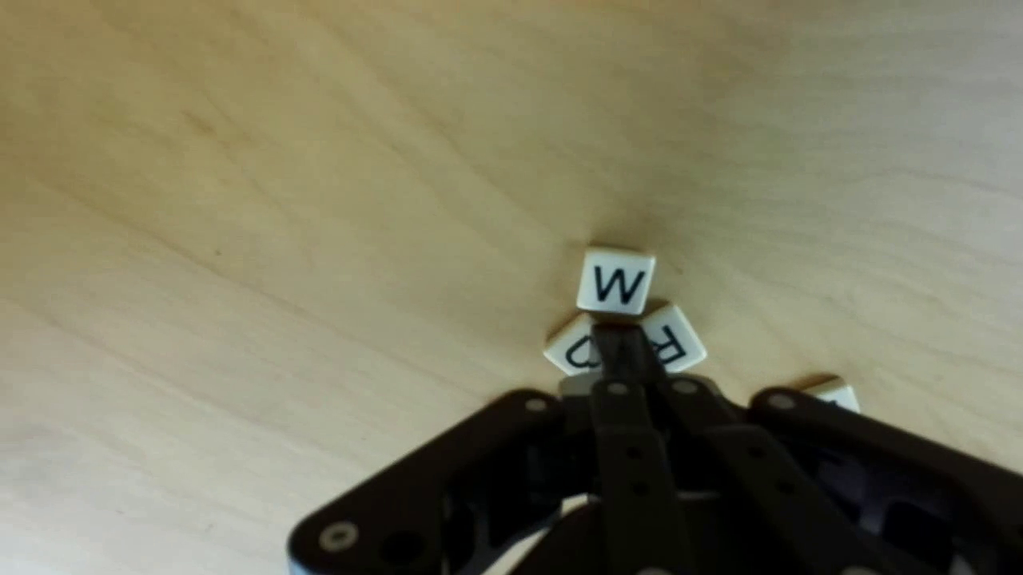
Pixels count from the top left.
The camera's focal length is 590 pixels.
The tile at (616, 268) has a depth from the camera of 156 mm.
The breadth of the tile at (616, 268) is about 19 mm.
